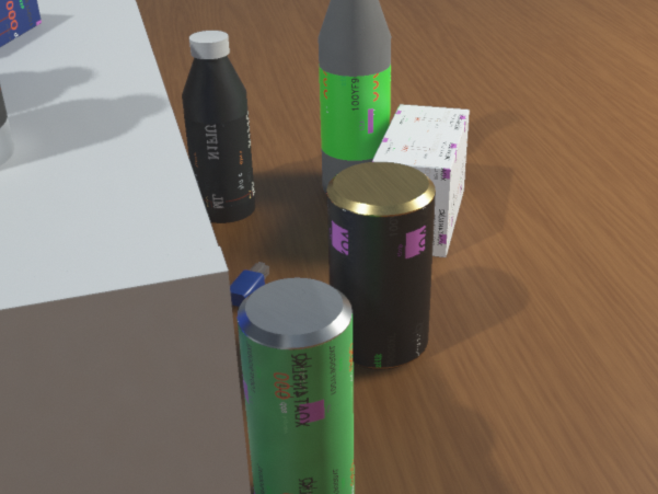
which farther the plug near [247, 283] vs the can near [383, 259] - The plug.
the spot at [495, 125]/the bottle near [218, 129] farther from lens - The spot at [495, 125].
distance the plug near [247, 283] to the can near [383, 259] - 14.8 cm.
